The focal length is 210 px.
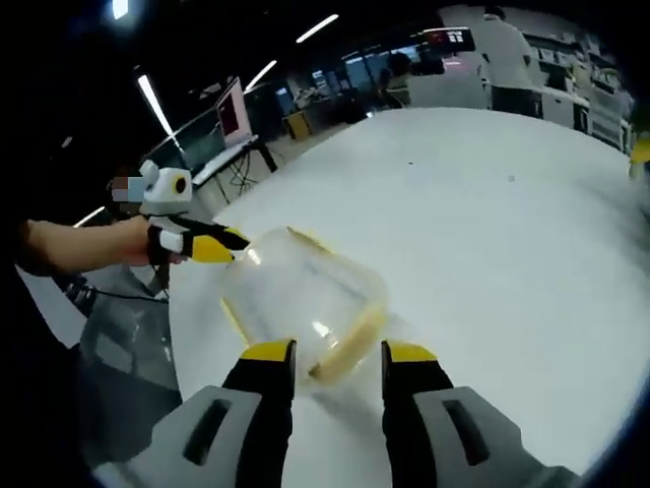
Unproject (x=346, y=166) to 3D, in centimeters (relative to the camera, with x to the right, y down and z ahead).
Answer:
(3.6, -20.3, 51.2)

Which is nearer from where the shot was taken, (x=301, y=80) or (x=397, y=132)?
(x=397, y=132)

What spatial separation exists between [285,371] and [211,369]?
0.756 feet

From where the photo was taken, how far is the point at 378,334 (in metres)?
0.190

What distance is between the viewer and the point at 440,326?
17.1cm

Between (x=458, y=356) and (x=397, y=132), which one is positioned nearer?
(x=458, y=356)

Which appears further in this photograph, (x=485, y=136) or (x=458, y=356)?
(x=485, y=136)

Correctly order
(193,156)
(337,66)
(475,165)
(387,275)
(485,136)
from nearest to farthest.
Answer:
(387,275) → (475,165) → (485,136) → (337,66) → (193,156)

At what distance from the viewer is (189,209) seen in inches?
10.56

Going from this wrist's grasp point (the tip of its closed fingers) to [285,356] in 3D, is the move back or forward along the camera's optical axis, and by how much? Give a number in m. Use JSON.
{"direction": "back", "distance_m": 0.039}

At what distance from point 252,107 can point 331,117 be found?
6.283 ft

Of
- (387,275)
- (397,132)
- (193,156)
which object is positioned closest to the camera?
(387,275)

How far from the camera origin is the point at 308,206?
42.3 centimetres

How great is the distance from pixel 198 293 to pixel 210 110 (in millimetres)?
5686

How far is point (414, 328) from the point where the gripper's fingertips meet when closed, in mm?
86

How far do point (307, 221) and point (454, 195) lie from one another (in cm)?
25.5

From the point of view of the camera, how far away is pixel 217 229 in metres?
0.263

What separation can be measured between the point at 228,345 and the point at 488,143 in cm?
64.4

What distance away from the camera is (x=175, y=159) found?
3900mm

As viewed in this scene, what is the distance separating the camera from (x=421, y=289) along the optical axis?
207mm

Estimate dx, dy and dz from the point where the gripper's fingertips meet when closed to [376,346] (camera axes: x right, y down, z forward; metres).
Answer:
(0.030, 0.037, 0.055)

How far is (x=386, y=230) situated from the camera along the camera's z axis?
0.291 m

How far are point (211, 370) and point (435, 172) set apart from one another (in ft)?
1.591

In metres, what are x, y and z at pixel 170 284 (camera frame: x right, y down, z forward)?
(-0.433, 0.098, 0.448)

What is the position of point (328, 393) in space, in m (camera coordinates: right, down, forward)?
(-0.004, 0.134, 0.163)

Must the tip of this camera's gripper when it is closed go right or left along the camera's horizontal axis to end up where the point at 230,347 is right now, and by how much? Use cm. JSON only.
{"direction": "left", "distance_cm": 14.7}

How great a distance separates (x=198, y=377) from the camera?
8.46 inches
